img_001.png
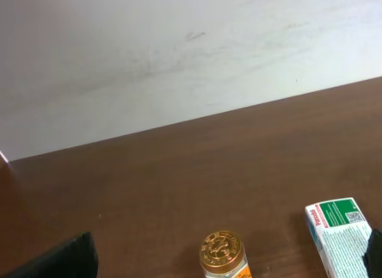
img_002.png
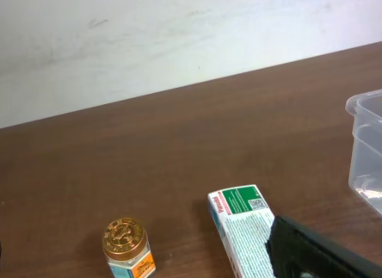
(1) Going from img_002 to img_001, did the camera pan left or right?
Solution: Left.
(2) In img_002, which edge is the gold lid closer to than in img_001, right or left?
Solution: Left.
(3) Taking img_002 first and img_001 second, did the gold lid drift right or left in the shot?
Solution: Right.
